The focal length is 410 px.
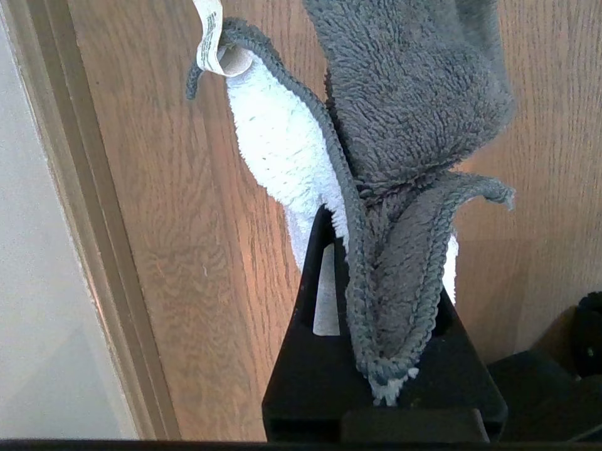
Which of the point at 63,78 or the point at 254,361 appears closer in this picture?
the point at 63,78

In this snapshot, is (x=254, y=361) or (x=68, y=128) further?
(x=254, y=361)

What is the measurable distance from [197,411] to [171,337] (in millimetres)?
143

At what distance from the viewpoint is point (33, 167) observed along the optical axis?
39.2cm

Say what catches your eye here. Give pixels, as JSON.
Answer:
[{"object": "sewn-in tag", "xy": [211, 34]}, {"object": "cloth", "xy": [401, 125]}]

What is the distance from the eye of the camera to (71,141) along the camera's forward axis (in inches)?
16.95

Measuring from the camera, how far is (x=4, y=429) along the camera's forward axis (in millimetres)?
375

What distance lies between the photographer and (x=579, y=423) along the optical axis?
1.003 feet

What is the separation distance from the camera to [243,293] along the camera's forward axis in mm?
541

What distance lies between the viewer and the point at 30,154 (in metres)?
0.388

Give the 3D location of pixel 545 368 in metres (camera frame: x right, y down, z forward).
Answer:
(0.276, 0.162, 0.438)

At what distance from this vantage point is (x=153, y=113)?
45.0 cm

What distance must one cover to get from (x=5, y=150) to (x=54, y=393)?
0.806 ft

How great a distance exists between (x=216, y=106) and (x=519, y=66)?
0.316 m

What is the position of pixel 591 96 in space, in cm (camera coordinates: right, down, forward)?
(30.2, -13.5, 40.4)

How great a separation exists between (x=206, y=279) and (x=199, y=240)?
57 mm

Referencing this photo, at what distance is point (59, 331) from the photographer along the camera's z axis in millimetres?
429
